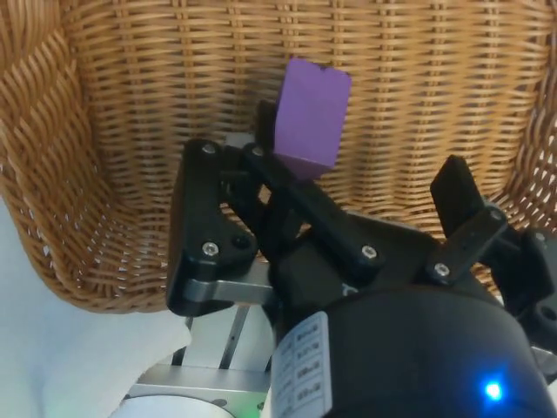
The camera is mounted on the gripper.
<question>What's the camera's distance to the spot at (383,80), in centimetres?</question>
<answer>28.0 centimetres</answer>
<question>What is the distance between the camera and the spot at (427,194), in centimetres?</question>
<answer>33.0 centimetres</answer>
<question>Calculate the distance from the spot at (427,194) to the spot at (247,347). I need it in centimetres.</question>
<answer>20.4 centimetres</answer>
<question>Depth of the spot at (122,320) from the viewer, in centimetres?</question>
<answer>39.7 centimetres</answer>
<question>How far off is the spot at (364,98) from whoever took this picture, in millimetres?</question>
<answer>284 millimetres</answer>
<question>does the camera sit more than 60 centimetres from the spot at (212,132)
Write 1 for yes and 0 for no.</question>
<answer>0</answer>
